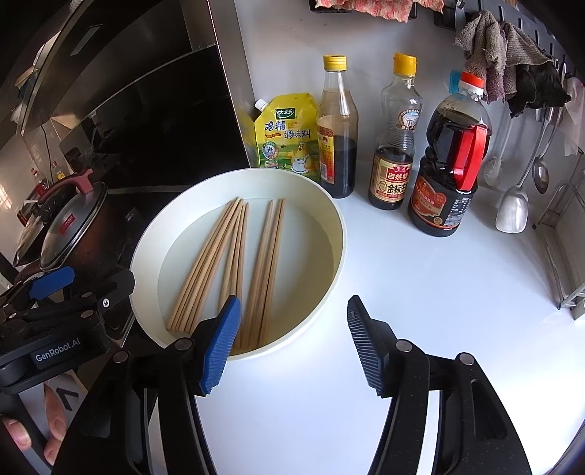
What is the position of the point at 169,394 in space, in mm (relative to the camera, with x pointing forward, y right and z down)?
(50, -37, 44)

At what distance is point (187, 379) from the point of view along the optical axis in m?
0.060

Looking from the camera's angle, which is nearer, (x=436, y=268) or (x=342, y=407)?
(x=342, y=407)

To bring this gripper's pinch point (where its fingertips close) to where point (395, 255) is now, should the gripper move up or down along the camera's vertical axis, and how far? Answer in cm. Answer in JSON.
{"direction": "up", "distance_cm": 2.7}

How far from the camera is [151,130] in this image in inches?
14.09

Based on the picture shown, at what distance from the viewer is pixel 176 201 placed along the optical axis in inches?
12.80

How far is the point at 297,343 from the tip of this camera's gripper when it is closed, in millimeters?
146

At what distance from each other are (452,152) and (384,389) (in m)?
0.301

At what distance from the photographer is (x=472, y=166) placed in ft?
0.670

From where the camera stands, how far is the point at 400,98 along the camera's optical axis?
221mm

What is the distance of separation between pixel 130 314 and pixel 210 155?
0.327 metres

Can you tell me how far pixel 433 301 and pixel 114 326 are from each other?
0.502 m

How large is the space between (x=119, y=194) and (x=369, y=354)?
0.795 meters

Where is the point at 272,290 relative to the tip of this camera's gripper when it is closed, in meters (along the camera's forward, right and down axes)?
(0.145, -0.027, 0.014)

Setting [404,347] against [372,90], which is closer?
[404,347]

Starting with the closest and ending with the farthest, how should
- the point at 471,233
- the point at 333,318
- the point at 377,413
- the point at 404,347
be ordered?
the point at 404,347 < the point at 377,413 < the point at 333,318 < the point at 471,233

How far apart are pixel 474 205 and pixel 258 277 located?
17.66 inches

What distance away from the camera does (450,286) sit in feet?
0.878

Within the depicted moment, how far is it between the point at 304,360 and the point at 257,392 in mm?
67

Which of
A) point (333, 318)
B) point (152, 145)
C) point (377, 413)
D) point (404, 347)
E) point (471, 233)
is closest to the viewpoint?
point (404, 347)

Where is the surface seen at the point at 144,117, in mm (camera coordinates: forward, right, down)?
(332, -312, -275)

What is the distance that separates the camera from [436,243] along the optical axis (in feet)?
1.033

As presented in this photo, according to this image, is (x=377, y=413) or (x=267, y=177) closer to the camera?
(x=377, y=413)

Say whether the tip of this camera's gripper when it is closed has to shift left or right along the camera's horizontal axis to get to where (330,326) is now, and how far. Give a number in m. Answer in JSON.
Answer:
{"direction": "right", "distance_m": 0.044}

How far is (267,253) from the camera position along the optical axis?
30.6 cm

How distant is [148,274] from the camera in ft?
0.925

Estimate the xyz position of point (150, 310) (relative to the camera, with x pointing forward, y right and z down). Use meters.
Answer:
(0.245, -0.188, 0.081)
